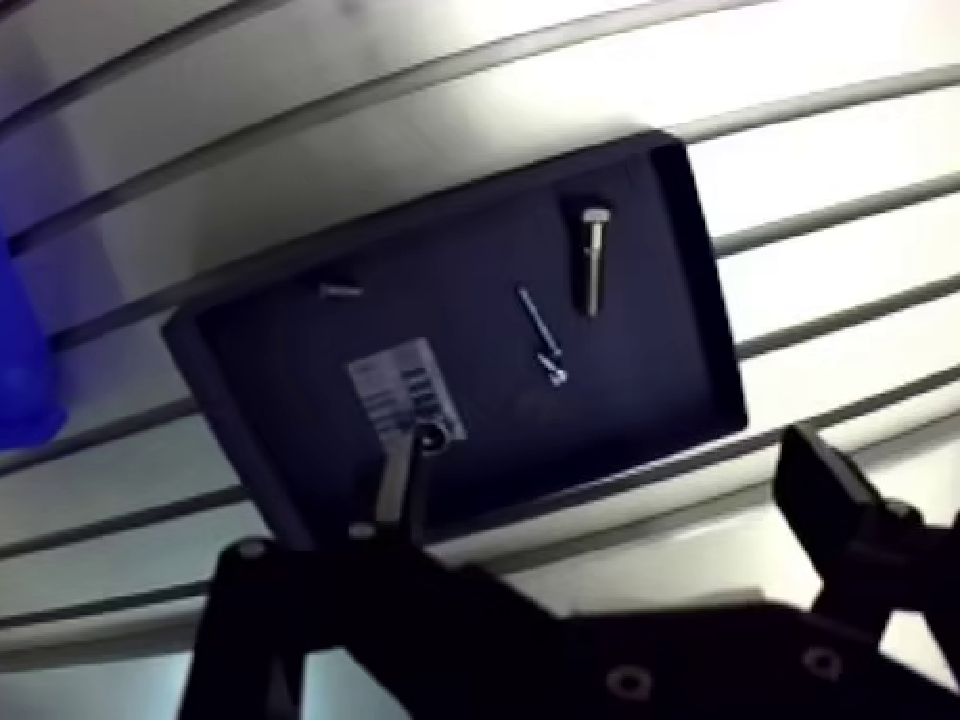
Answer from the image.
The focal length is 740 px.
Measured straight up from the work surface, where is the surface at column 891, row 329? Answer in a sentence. It's 0.0 cm up.
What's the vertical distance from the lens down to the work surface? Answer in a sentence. It's 28.5 cm up.
